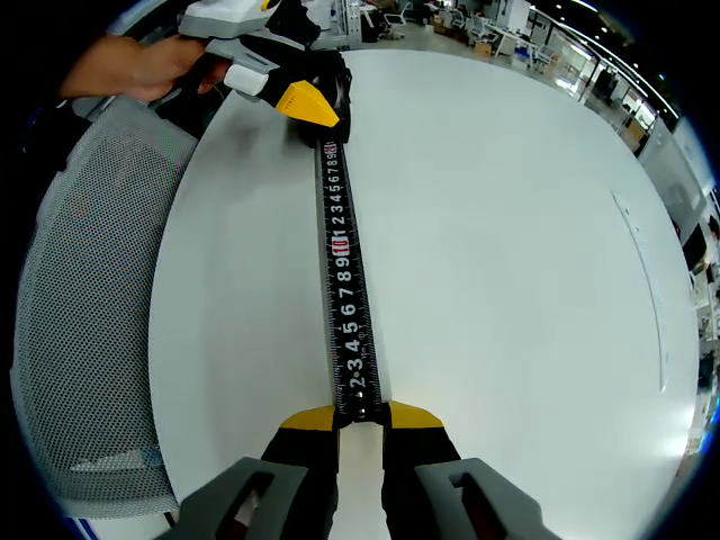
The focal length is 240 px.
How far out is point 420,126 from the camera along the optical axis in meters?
0.19

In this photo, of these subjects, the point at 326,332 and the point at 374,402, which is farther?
the point at 326,332

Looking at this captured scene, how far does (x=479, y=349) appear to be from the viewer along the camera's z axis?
12.9cm

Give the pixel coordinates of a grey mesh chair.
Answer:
[91, 282]

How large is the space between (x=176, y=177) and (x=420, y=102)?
31.2 cm

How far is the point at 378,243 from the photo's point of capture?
0.497 feet

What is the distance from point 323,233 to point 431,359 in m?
0.10

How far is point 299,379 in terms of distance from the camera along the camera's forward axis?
0.422 feet

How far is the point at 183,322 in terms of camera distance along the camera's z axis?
142 millimetres

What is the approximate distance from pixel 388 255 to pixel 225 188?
0.16 metres

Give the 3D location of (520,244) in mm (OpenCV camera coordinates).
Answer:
(116, -31, 147)

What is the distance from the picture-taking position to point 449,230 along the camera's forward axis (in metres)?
0.15

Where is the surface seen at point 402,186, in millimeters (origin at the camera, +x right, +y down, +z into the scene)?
(29, -74, 165)

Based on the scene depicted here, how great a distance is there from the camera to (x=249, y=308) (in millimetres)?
143

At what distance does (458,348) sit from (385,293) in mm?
55

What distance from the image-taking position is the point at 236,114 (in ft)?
0.72

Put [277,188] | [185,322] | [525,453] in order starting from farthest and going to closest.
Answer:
[277,188]
[185,322]
[525,453]
